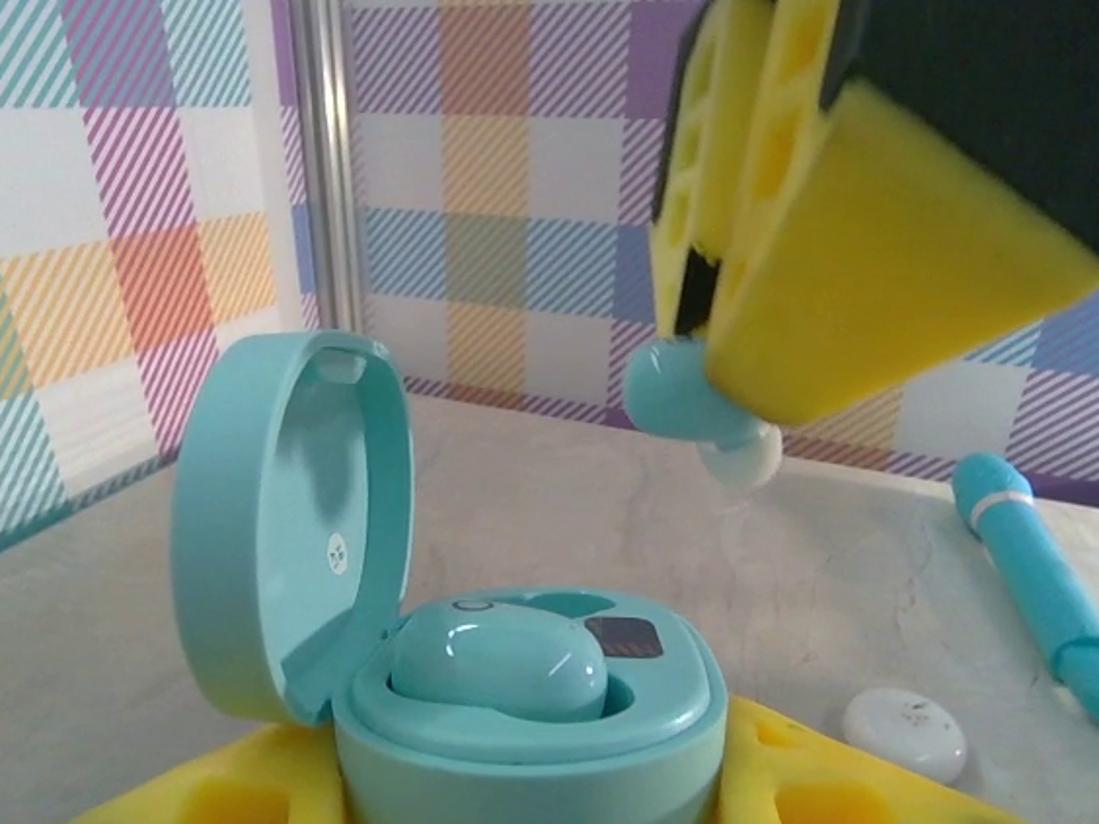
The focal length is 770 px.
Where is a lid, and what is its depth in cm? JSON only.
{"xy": [295, 472], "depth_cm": 8.5}
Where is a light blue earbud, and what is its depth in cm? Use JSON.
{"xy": [521, 661], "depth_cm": 6.8}
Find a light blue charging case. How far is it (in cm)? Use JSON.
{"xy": [515, 821], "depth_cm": 5.9}
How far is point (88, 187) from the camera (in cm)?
53.6
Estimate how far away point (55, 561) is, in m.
0.470
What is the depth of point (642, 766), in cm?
6.0
